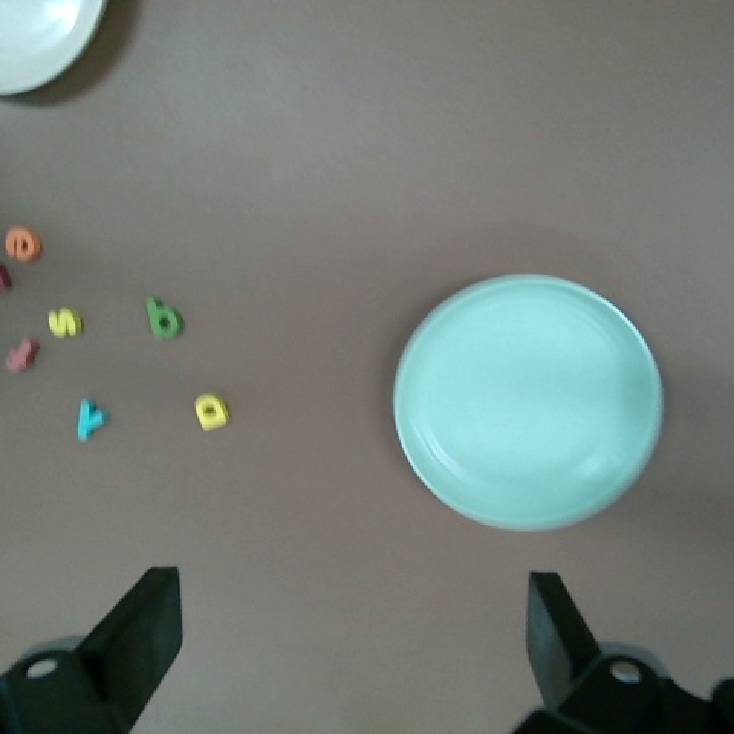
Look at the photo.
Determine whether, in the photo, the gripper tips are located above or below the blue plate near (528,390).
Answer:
below
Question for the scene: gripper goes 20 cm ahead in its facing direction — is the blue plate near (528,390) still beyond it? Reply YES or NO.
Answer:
YES
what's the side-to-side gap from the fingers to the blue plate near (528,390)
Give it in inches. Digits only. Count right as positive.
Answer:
4.6
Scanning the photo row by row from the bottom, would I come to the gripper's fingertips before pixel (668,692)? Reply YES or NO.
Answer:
NO
